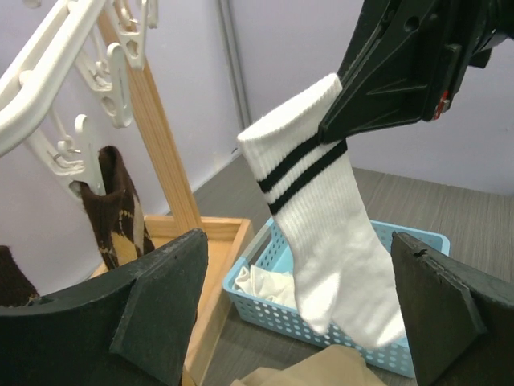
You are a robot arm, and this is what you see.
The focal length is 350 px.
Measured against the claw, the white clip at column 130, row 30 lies left.
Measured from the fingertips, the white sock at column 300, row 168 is 5.8 cm away.
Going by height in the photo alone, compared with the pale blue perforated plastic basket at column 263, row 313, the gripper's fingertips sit higher.
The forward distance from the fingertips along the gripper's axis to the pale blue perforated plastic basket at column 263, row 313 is 10.6 cm.
